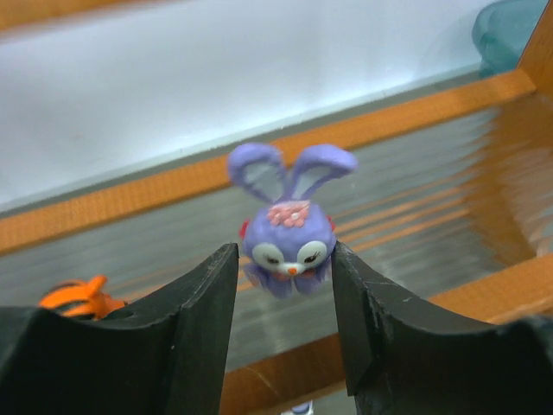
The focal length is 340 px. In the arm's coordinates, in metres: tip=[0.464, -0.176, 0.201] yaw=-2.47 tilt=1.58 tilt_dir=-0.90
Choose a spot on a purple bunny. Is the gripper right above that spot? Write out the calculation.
Purple bunny: pixel (289, 241)
Going straight down, the gripper lands at: (283, 251)
Error right in the image: about 0.005 m
Error up in the image: about -0.012 m (measured in the arm's xy plane; from this camera angle, the point appears above the landing spot)
Image right, in the arm's axes = (cos(yaw), sin(yaw)) = (cos(-2.47), sin(-2.47)) = (-0.783, -0.622)
Image up, in the arm's axes = (-sin(yaw), cos(yaw)) = (0.622, -0.783)
Move = error right * image right + error up * image up = 0.005 * (-0.783, -0.622) + (-0.012) * (0.622, -0.783) = (-0.011, 0.006) m
Target = tip + move = (0.464, -0.176) + (-0.011, 0.006) = (0.453, -0.170) m
Length of the move = sqrt((-0.011)^2 + 0.006^2) = 0.013 m
Lined up (within 0.02 m)? 0.013 < 0.02, so yes
